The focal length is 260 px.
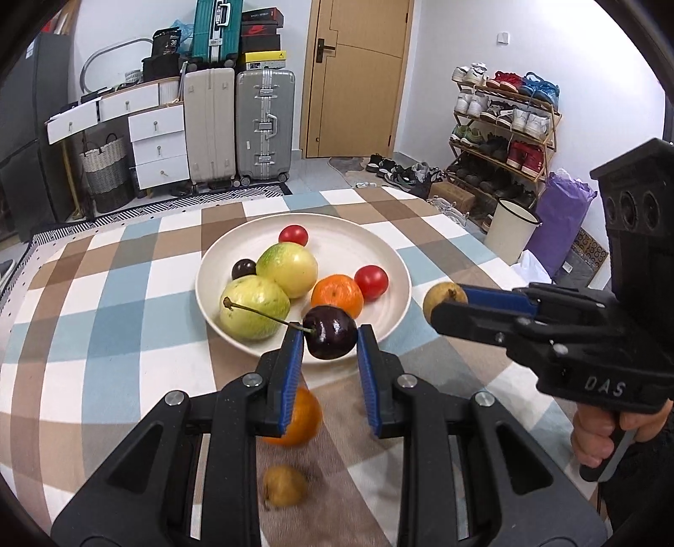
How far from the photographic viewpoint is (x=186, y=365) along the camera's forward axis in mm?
167

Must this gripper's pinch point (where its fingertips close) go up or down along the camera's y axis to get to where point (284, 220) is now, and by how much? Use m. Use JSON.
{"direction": "up", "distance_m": 0.085}

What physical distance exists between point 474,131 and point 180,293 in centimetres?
174.5

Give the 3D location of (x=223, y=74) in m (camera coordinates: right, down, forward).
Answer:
(-0.582, -1.032, 1.049)

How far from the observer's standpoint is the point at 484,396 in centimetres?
6.4

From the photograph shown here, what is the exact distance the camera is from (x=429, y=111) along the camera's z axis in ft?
5.94

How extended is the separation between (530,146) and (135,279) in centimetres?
158.2

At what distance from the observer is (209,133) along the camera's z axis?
1239 mm

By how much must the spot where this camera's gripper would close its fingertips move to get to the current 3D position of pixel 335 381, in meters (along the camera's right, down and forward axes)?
(0.005, 0.052, 0.045)

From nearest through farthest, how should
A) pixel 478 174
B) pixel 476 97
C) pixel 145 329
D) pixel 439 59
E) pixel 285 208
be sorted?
pixel 145 329, pixel 285 208, pixel 476 97, pixel 478 174, pixel 439 59

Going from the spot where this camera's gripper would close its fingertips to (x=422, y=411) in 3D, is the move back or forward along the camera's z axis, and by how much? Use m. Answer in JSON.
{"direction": "back", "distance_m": 0.067}

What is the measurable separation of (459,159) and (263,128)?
1.31 m

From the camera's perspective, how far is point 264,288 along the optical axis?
0.575ft

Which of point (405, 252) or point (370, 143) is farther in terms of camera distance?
point (370, 143)

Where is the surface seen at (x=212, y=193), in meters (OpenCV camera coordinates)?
(-0.712, -0.424, 1.420)

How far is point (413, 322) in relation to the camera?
22.5cm

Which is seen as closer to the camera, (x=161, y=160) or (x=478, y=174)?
(x=161, y=160)

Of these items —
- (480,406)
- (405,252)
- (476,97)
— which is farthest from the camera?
(476,97)

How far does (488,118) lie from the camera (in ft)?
3.52

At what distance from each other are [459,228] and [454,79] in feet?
4.88

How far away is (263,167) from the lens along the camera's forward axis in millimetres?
1483

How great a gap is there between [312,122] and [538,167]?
1.69 m

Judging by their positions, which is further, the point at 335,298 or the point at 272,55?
the point at 272,55

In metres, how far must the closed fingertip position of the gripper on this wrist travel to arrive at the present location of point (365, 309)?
0.10

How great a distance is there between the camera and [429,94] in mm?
1751

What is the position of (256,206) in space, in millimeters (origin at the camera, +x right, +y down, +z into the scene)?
(-109, -85, 371)

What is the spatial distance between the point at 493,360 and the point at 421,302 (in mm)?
95
